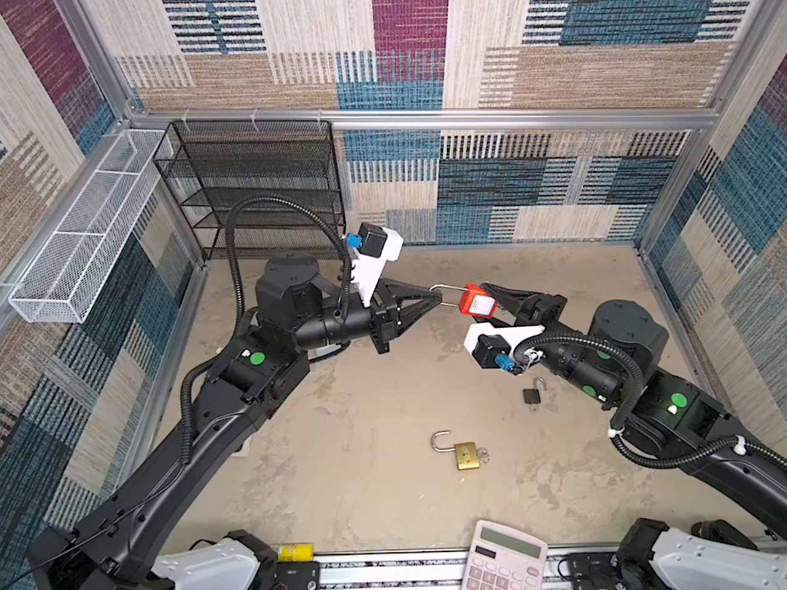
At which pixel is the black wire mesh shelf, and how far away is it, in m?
(213, 165), 1.062 m
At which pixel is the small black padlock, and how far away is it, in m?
(528, 395), 0.967 m
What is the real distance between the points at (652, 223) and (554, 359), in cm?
86.6
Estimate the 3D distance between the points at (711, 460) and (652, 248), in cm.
94.0
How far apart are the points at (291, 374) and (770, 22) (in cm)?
101.8
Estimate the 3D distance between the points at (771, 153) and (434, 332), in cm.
72.5
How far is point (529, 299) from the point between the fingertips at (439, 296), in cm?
11.6
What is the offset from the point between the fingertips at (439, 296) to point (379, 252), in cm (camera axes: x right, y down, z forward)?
-7.4, -5.3, -7.3
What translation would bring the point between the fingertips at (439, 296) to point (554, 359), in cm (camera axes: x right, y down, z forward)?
13.0, 7.3, -6.8
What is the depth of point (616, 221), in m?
1.241
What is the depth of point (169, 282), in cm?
112.8
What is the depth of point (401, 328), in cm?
59.2
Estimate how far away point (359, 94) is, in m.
0.955
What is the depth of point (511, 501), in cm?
83.2
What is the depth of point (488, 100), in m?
0.975
